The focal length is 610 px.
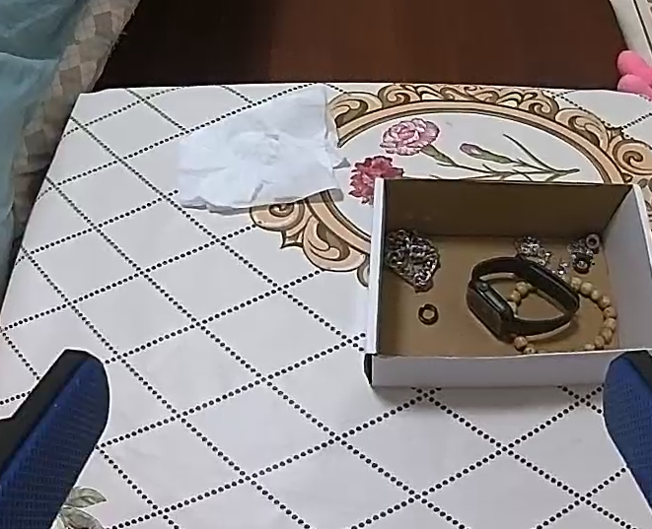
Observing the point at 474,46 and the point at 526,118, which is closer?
the point at 526,118

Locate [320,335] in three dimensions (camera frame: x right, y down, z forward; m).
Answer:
(-0.004, 0.049, 0.416)

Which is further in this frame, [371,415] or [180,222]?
[180,222]

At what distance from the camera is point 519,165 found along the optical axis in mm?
469

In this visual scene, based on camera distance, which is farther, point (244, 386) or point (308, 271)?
point (308, 271)

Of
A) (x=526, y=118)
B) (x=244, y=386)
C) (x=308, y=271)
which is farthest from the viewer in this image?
(x=526, y=118)

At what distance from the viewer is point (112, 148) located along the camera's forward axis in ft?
1.66

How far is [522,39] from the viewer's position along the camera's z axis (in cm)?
114.3

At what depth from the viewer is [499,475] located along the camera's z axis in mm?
362

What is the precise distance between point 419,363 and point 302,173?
19.5cm

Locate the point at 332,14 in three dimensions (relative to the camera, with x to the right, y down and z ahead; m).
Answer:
(0.012, -0.527, 1.204)

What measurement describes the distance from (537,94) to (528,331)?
232 mm

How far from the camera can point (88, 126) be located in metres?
0.52

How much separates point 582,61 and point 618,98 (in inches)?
28.11

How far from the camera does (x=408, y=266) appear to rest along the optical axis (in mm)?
429

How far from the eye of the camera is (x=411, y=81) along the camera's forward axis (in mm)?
1103

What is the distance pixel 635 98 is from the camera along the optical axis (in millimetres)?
494

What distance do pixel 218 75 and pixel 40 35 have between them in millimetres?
659

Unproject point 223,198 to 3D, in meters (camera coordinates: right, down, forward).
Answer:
(-0.080, -0.050, 0.465)

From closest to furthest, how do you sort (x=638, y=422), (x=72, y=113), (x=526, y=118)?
(x=638, y=422), (x=526, y=118), (x=72, y=113)

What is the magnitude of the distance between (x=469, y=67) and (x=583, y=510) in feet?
3.12

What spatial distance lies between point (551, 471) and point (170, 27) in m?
1.18

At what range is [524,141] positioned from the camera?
0.48m
